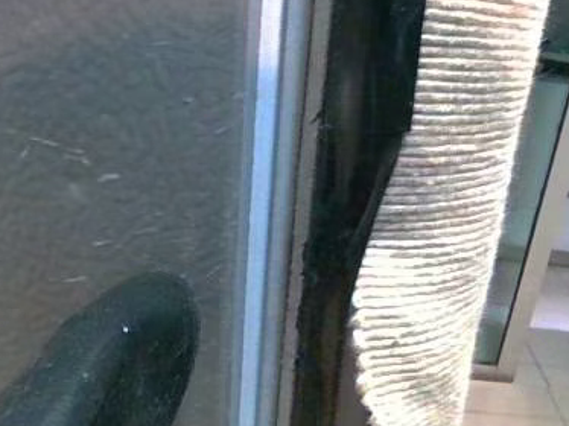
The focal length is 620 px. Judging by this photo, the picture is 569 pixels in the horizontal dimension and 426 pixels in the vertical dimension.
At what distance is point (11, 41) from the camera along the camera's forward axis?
0.310ft

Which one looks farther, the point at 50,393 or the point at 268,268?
the point at 268,268

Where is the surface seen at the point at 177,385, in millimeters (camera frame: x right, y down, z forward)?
(-16, 27, 97)

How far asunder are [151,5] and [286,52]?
0.068ft

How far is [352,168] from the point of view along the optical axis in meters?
0.091

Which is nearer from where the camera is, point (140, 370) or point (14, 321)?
point (140, 370)

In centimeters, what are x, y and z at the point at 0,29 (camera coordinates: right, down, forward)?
(-4.0, -2.6, 9.4)

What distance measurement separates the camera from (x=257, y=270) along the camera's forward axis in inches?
4.16

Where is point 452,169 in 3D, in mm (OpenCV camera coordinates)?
(26, -7, 93)

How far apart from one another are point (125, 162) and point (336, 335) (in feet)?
0.144

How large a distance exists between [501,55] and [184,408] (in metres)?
0.082

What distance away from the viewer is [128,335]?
0.078 metres

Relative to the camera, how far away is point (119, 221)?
0.106m

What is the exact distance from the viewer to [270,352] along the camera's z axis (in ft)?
0.363

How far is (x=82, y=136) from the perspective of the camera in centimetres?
10.0

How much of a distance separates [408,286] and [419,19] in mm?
40

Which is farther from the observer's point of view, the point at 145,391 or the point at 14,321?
the point at 14,321

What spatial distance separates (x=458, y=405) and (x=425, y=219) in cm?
4.3

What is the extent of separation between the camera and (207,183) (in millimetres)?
104

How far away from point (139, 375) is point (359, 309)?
0.036 meters

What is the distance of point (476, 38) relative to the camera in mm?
86
